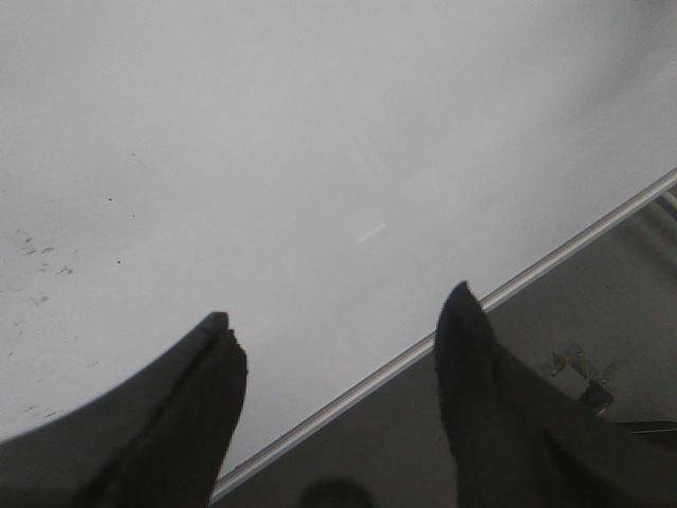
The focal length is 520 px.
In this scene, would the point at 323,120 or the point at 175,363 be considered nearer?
the point at 175,363

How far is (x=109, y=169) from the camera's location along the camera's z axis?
299 millimetres

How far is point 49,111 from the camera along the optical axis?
27.6 cm

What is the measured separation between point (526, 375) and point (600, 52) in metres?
0.38

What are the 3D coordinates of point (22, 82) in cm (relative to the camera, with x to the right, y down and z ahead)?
(-16.0, -7.6, 26.6)

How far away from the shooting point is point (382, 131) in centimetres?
35.7

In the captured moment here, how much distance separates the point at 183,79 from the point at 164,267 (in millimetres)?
118

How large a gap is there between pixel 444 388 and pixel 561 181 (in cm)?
36.1

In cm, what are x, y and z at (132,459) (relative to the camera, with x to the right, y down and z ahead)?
(-2.8, 3.0, 7.0)

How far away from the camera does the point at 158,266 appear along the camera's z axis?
0.33 metres

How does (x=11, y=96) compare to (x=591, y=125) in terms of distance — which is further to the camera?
(x=591, y=125)

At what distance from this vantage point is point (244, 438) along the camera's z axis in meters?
0.42

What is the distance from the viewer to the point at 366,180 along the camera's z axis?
0.37 m

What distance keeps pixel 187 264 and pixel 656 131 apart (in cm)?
39.9

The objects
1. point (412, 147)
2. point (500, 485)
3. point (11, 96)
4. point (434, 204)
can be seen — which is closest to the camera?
point (500, 485)

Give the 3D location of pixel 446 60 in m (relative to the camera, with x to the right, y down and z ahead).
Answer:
(0.073, -0.116, 0.353)

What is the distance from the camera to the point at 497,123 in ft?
1.27

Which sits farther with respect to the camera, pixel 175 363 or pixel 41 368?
pixel 41 368

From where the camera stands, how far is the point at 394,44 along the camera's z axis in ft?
1.10

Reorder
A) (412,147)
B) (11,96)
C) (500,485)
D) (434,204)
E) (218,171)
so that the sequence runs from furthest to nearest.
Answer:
(434,204)
(412,147)
(218,171)
(11,96)
(500,485)

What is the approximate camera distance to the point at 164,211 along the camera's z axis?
1.055 ft

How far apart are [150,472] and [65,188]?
258 millimetres

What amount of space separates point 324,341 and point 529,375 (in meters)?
0.33
